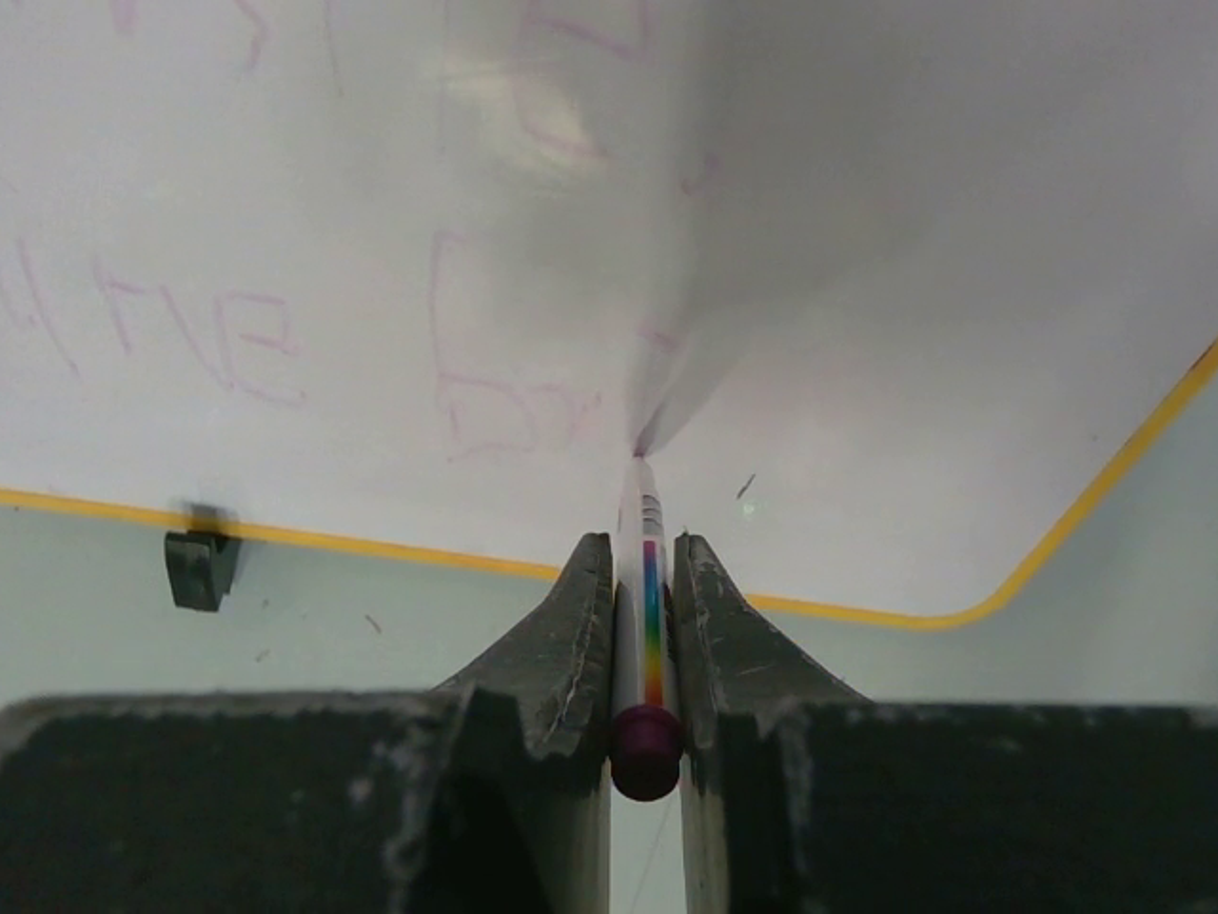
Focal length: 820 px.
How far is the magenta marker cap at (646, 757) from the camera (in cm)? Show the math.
Actual span ~ 1.0 cm
Edge pixels: (646, 705), (646, 800)
Apparent span = 800 - 705 = 95 px
Depth = focal length * actual span / apparent span = 820 * 1.0 / 95 = 8.6 cm
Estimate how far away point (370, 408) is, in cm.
21.9
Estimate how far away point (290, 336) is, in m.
0.203
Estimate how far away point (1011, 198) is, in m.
0.175
